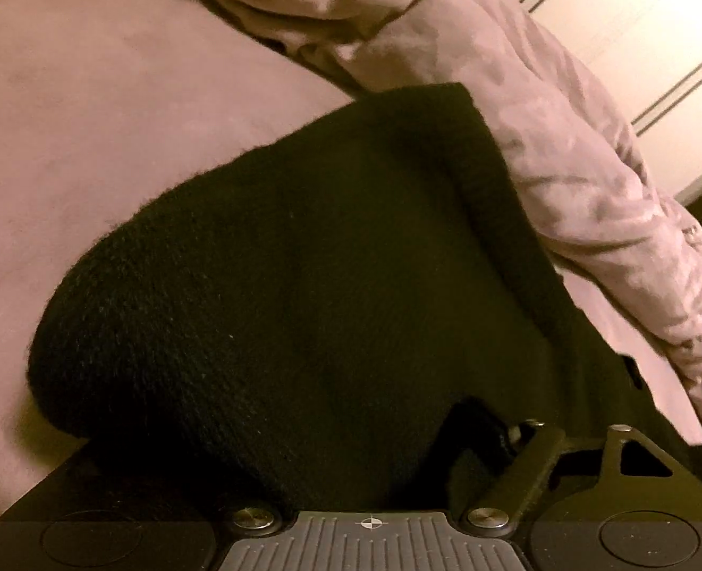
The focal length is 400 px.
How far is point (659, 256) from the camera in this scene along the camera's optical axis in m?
0.39

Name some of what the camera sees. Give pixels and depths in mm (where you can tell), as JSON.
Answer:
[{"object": "crumpled mauve blanket", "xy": [607, 184], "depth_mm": 375}, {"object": "mauve bedspread", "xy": [102, 132], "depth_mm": 169}, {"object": "black knitted garment", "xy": [284, 286]}, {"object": "white wardrobe", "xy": [634, 25], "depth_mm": 1189}]

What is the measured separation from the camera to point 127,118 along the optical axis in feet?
0.60

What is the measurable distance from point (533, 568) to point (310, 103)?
0.32m

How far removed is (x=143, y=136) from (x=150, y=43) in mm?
120

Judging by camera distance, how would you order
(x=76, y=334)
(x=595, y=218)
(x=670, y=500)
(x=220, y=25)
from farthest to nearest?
(x=595, y=218) > (x=220, y=25) > (x=76, y=334) > (x=670, y=500)

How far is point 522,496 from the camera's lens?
6.2cm

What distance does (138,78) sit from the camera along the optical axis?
0.20 meters

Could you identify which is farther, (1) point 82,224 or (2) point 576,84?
(2) point 576,84

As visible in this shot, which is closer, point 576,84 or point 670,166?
point 576,84

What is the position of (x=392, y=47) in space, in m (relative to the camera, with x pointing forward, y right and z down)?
(0.312, 0.035, -0.218)

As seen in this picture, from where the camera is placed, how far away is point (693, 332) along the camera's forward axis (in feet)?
1.44

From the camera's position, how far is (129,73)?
0.20m

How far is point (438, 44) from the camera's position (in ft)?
1.01

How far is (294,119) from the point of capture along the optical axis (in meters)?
0.27

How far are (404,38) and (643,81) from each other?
6.124 feet

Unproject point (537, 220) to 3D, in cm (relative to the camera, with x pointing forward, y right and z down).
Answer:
(38.7, 19.8, -7.2)
